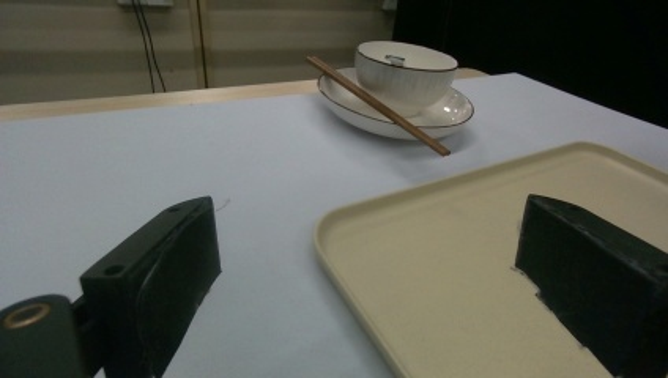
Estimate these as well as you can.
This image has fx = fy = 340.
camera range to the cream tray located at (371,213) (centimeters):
25
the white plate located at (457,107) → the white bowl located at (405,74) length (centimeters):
10
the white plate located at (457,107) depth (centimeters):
40
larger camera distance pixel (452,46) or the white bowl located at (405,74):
pixel (452,46)
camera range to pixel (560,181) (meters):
0.33
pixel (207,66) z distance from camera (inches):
62
